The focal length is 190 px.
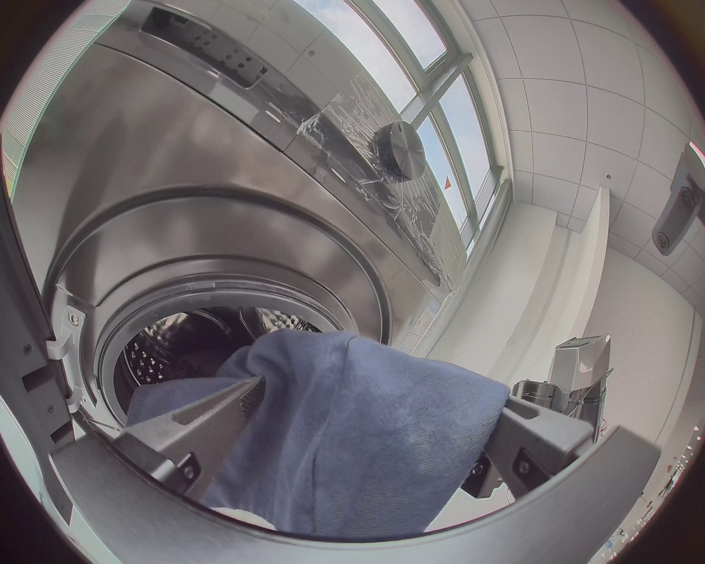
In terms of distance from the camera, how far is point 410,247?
225 millimetres

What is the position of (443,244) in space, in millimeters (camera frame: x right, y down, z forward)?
(135, -55, 263)

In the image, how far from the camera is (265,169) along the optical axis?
0.363 feet

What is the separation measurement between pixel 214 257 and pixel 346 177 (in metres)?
0.121

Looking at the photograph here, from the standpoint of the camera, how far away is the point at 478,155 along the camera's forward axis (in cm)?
157.6

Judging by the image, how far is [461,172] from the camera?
4.811 ft

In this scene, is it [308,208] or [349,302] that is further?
[349,302]

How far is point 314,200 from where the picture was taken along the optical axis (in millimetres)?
140

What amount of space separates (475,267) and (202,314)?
93.48 inches

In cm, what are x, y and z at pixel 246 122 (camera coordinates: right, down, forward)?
(-6.7, -10.2, 8.9)

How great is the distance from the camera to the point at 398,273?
0.770ft

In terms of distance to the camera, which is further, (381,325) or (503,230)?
(503,230)

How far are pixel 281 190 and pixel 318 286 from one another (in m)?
0.098

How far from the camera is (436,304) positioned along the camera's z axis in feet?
1.132

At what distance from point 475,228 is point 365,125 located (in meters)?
2.344

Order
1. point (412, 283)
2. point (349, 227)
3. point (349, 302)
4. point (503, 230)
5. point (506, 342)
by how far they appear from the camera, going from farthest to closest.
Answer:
point (503, 230), point (506, 342), point (412, 283), point (349, 302), point (349, 227)

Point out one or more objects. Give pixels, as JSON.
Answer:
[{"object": "cloth", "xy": [352, 426]}]

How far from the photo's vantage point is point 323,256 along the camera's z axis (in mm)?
176
